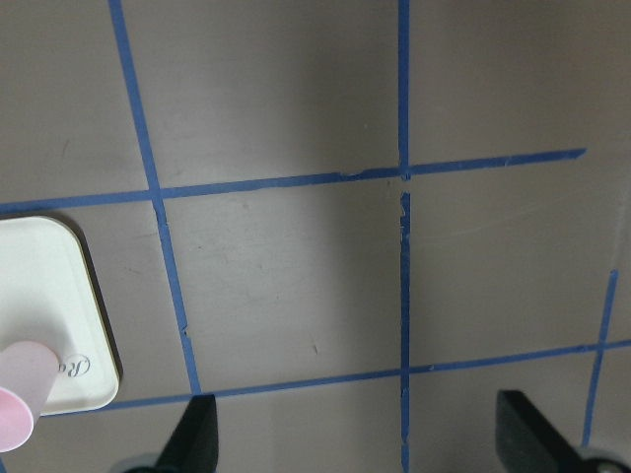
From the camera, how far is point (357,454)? 57.9 cm
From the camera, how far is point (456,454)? 59.5 cm
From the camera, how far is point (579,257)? 50.2 cm
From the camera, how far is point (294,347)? 51.2 cm
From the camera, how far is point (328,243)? 46.9 cm
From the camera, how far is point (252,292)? 48.2 cm
